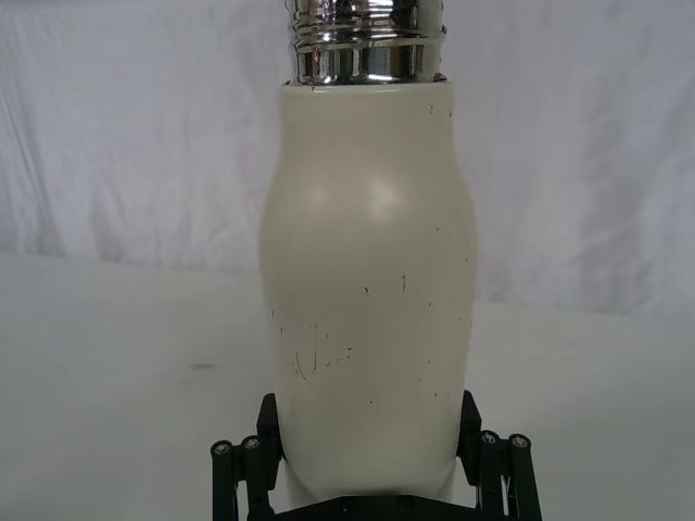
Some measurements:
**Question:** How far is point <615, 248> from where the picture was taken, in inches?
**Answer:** ~17.3 in

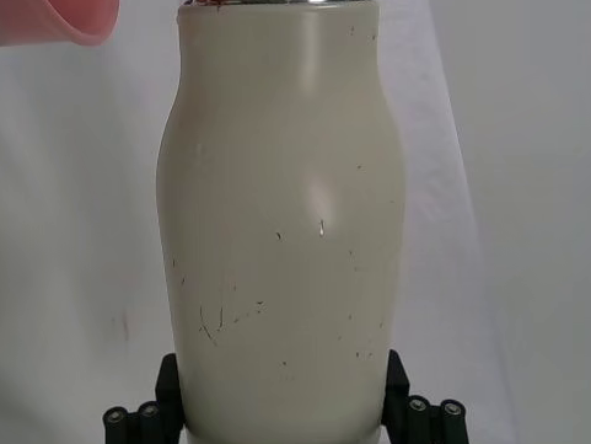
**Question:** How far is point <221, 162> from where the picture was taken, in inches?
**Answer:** ~4.4 in

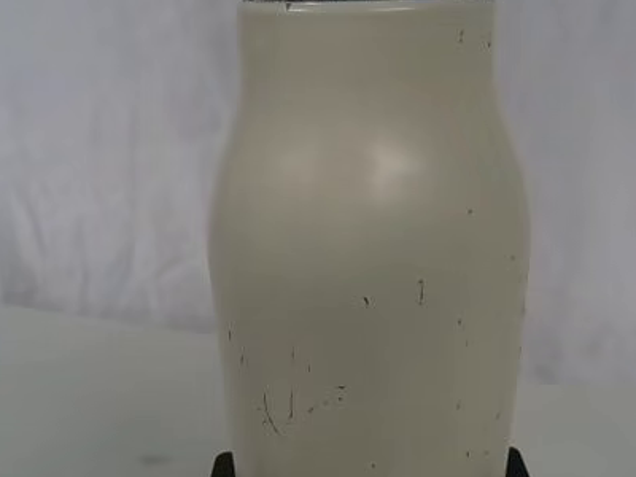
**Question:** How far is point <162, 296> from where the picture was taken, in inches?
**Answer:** ~24.5 in

